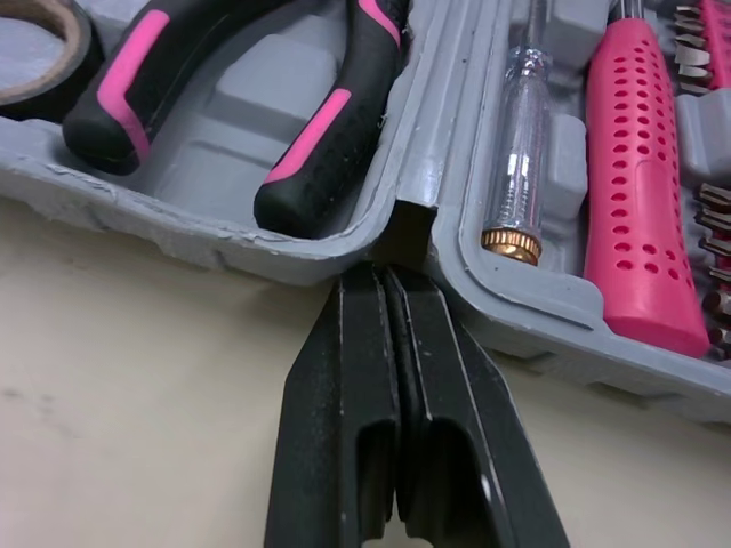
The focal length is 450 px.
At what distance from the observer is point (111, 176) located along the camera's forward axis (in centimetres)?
8.7

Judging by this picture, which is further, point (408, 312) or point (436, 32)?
point (436, 32)

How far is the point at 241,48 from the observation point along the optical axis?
0.109 meters

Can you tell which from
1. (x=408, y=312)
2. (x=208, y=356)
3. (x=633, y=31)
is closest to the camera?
(x=408, y=312)

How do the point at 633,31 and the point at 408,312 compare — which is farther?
the point at 633,31

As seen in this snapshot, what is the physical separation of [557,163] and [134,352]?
0.105 meters

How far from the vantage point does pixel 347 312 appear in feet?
0.227

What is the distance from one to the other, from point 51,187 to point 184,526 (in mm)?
65

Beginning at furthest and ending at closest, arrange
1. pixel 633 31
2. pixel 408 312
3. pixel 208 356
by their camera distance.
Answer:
pixel 633 31, pixel 208 356, pixel 408 312

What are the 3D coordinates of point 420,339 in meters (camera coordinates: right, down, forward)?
(0.008, 0.009, 0.064)

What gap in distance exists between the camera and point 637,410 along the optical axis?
0.102 meters

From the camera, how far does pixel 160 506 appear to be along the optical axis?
84 mm

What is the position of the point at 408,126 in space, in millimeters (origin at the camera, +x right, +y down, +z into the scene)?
(9, -29, 89)

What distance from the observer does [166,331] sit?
0.095 m

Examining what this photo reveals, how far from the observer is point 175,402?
0.299 ft

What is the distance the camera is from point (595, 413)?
10.0cm

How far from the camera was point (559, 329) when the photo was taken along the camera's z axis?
3.07 inches

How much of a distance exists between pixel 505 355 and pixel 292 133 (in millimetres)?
71

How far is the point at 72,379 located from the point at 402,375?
7.2 cm

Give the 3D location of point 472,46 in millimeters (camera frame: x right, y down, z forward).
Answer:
(25, -53, 104)

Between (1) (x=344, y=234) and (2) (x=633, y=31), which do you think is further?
(2) (x=633, y=31)

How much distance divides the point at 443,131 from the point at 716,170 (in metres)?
0.081

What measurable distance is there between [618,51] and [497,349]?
0.303 feet
